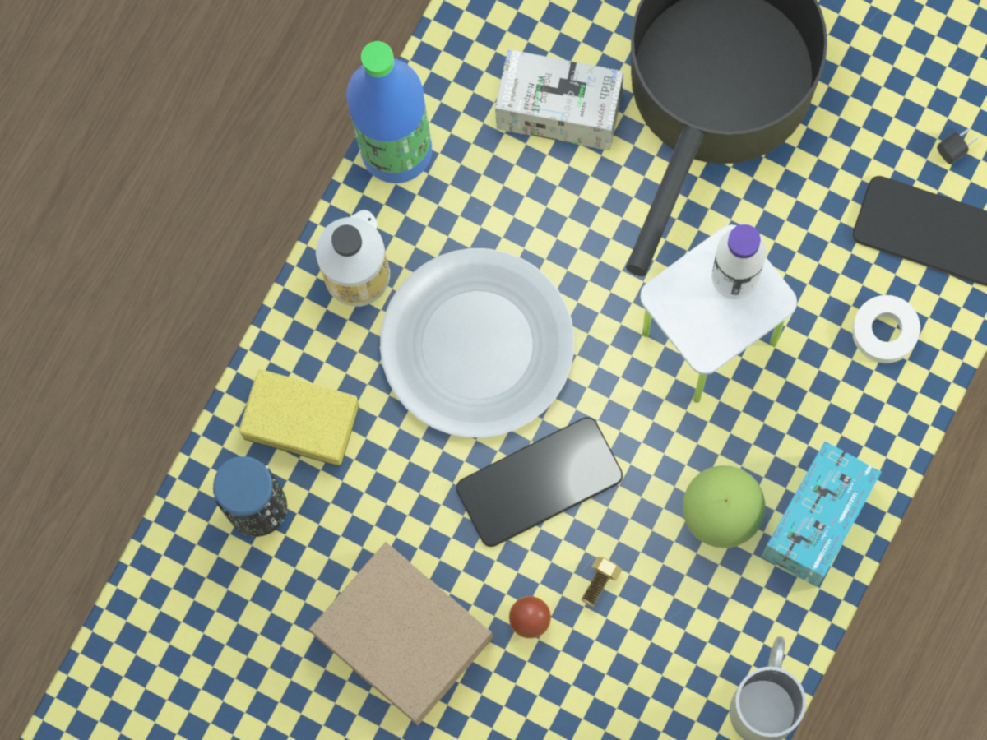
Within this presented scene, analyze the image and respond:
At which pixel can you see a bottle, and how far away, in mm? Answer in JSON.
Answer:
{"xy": [353, 261], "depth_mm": 2718}

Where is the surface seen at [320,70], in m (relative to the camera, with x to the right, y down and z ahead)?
(-0.228, -0.395, 3.574)

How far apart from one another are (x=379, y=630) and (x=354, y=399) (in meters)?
0.240

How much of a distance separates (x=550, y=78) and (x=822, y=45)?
11.03 inches

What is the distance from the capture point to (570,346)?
2802 millimetres

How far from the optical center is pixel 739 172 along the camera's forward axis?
285.3 cm

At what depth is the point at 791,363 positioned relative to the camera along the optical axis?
9.212ft

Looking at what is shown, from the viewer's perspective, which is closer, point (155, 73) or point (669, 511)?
point (669, 511)

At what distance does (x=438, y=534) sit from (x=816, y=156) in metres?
0.562

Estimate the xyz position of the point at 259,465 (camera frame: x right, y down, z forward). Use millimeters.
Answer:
(-229, 94, 2660)

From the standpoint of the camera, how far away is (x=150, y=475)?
346.5 cm

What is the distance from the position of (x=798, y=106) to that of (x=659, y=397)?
0.330 m

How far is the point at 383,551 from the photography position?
2725 mm

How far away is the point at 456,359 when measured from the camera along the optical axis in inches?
110.78

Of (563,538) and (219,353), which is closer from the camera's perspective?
(563,538)

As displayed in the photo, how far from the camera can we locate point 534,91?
2801mm

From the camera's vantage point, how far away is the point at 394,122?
267.0 cm

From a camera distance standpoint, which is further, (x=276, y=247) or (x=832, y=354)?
(x=276, y=247)
